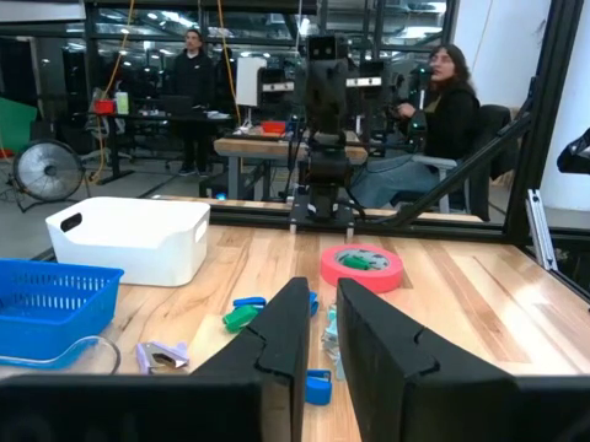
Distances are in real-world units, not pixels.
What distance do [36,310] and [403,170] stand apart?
6.972 ft

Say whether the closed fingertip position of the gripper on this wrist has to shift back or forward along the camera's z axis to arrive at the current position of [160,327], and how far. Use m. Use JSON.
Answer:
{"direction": "forward", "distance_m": 0.323}

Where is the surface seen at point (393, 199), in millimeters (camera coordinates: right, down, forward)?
(586, -128, 2382)

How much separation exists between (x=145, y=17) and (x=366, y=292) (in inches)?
202.69

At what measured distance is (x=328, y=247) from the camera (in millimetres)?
689

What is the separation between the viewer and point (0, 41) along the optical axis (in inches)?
175.93

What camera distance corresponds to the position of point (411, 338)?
7.1cm

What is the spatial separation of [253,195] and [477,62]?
10.915 ft

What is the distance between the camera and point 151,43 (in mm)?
4367

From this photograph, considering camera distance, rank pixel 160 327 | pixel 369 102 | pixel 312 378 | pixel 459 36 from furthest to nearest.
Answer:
1. pixel 459 36
2. pixel 369 102
3. pixel 160 327
4. pixel 312 378

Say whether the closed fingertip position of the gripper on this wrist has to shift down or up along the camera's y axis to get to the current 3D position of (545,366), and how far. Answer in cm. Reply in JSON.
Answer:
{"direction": "down", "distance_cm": 12.7}

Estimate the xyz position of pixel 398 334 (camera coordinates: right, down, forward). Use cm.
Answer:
(1.9, 2.1, 7.2)

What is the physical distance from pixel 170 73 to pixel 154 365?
423.9 cm

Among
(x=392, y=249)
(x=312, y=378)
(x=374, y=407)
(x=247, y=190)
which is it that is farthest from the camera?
(x=247, y=190)

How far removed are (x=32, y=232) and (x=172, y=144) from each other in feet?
6.229

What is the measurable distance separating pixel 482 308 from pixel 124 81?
482.3 centimetres

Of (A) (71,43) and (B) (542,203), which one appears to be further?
(A) (71,43)

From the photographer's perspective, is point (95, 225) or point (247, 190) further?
point (247, 190)

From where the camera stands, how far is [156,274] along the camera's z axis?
1.674 feet

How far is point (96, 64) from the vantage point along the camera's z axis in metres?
4.536

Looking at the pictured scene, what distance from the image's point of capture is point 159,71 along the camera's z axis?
4.379 m

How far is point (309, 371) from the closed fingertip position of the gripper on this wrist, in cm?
27.0

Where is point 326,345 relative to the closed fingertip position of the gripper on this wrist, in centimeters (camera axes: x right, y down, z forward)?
(2.3, 10.6, 29.4)

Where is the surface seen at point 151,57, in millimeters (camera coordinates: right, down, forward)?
(-1593, -1822, 4384)

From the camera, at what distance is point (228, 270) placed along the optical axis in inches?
22.89

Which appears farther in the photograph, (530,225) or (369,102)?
(530,225)

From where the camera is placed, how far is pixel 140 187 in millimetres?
4015
